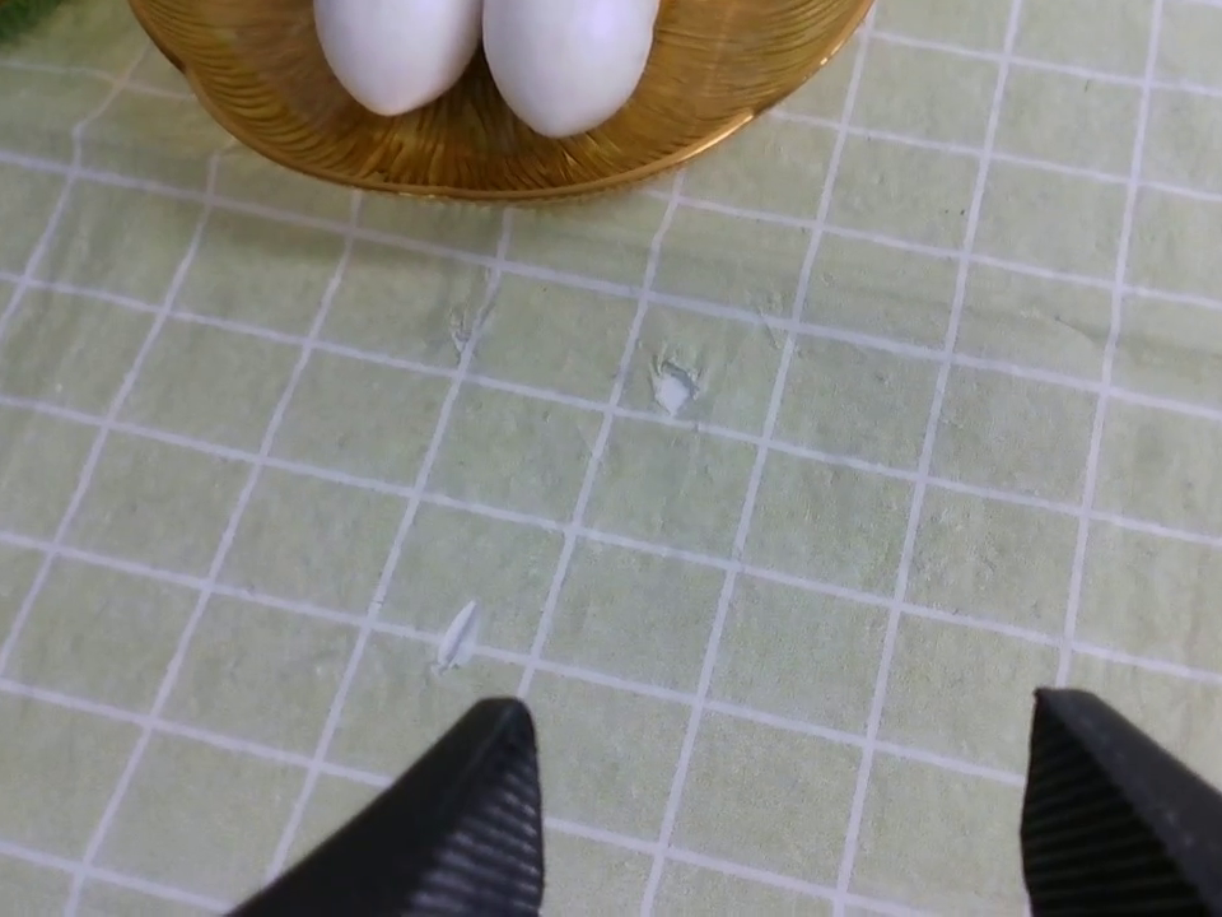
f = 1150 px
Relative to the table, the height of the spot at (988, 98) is 0.0cm.
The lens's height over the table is 32.0cm.
